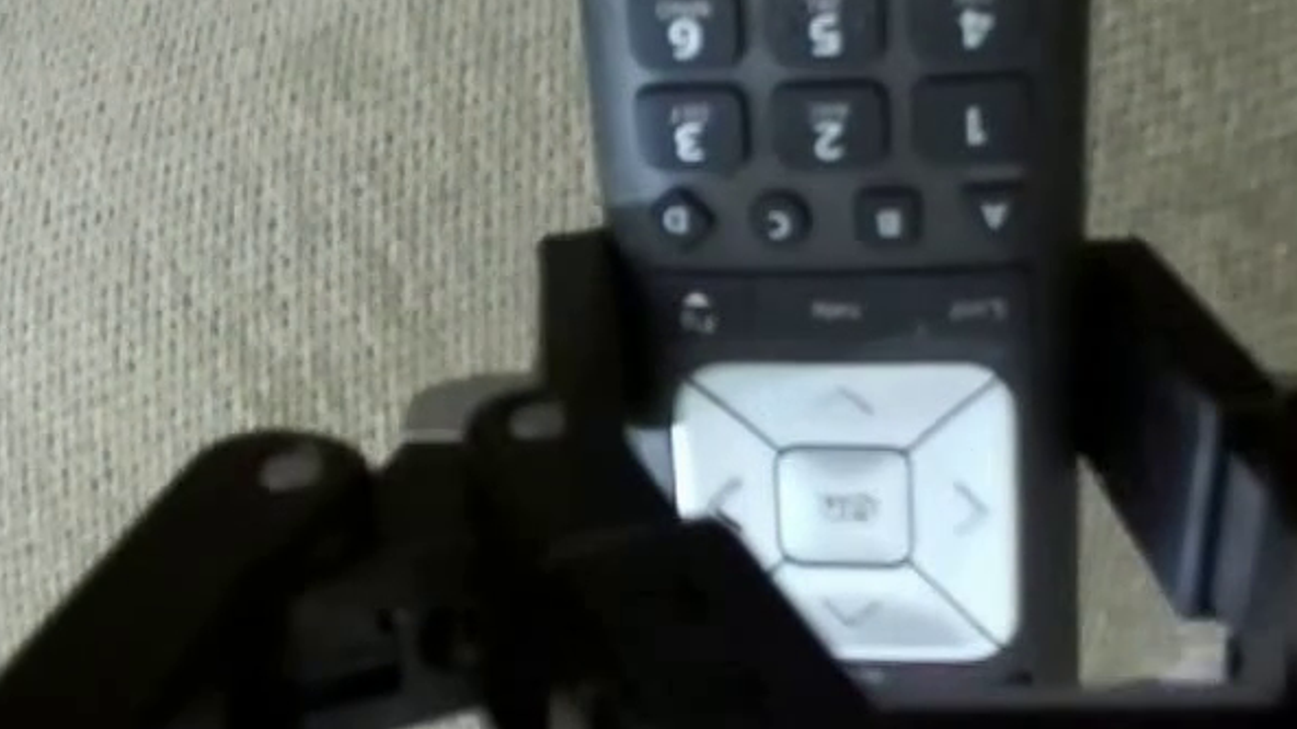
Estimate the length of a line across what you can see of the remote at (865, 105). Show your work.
Physical size ~ 4.4 cm
Opposite edges: (593, 134), (1086, 83)
Size in the image = sqrt((1086 - 593)**2 + (134 - 83)**2) = 496 px
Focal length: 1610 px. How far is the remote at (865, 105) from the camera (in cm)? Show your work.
Distance = focal length * physical size / size in the image = 1610 * 4.4 / 496 = 14.3 cm
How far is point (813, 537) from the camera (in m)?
0.157
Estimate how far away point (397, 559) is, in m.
0.116
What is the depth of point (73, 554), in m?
0.309
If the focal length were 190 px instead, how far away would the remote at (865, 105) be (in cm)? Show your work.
Distance = focal length * physical size / size in the image = 190 * 4.4 / 496 = 1.7 cm
